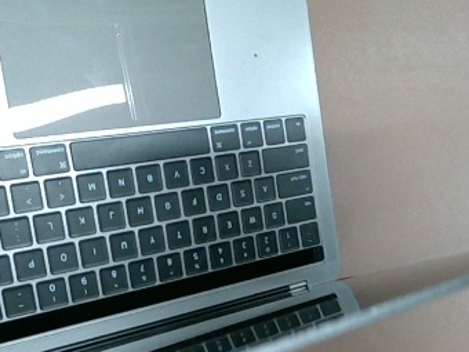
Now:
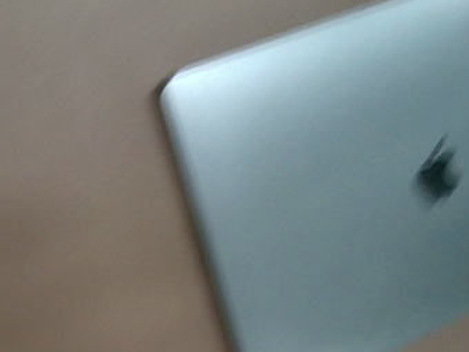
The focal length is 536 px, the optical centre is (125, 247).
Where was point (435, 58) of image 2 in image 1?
[141, 46]
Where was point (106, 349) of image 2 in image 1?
out of view
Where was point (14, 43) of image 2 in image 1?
out of view
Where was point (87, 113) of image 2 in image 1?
out of view
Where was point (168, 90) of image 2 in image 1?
out of view
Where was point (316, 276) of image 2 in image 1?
out of view
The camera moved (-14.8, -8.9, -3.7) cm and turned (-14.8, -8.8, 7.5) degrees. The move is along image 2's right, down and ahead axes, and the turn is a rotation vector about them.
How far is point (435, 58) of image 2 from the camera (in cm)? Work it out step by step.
Same point in image 1: (141, 46)
Lens distortion: small
Corrected for the turn = (141, 46) rotated by (14.8, 8.8, -7.5) degrees = (192, -144)
Disparity in x = 192 − 435 = -243 px
Pixels from centre = 192 − 125 = 67 px
Depth = (focal length × move right − pixels from centre × move ahead) / disparity = (536 × (-14.8) − 67 × (-3.7)) / (-243) = (-7932.8 − (-247.9)) / (-243) = -7684.9 / (-243) = 31.6 cm
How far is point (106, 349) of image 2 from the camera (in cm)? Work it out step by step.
Same point in image 1: out of view, so can't triangulate
Estimated depth ≈ 29.8 cm
